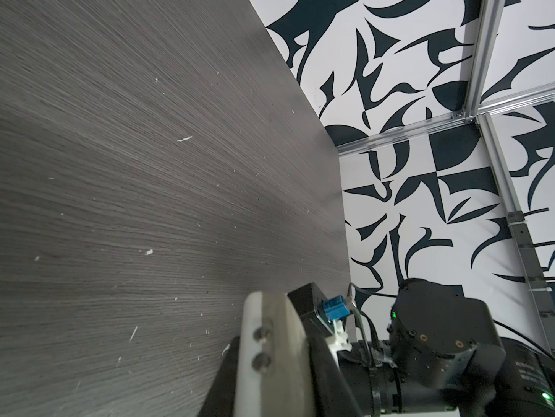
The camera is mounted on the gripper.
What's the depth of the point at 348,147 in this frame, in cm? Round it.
96 cm
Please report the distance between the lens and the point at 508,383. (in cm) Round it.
21 cm
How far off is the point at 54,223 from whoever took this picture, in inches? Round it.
6 in
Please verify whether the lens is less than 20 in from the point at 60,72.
yep
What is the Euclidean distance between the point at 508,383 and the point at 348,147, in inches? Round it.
33 in
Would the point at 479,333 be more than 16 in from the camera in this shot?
nope
